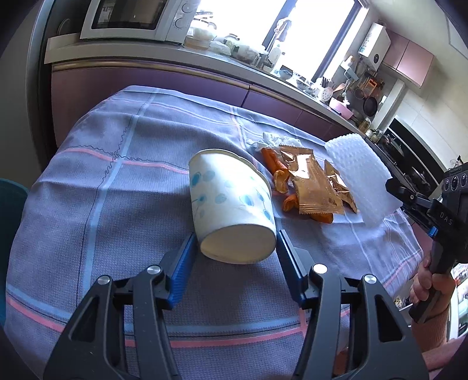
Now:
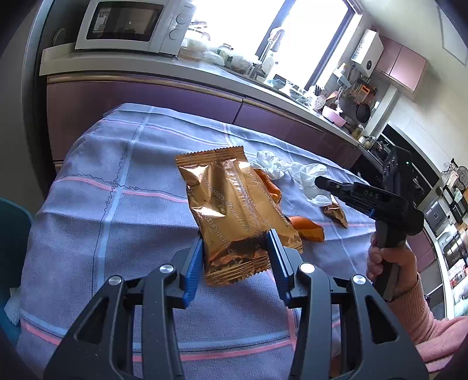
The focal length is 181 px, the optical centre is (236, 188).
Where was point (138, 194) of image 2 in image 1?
[139, 164]
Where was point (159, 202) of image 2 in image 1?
[161, 172]
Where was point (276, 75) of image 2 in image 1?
[283, 66]
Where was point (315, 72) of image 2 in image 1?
[322, 65]
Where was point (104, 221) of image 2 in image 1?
[101, 188]
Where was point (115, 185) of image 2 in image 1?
[116, 156]
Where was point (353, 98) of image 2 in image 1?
[360, 91]
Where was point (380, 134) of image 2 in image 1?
[387, 129]
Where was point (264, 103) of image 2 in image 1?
[272, 90]
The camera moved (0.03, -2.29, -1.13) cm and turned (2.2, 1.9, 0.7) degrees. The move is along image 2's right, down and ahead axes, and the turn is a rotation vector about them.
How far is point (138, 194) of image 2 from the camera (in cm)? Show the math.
In image 1: (139, 164)
Lens distortion: too large to triangulate
Depth ≈ 17.2 cm
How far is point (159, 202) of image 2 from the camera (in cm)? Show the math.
In image 1: (161, 172)
Lens distortion: too large to triangulate
Depth ≈ 17.5 cm
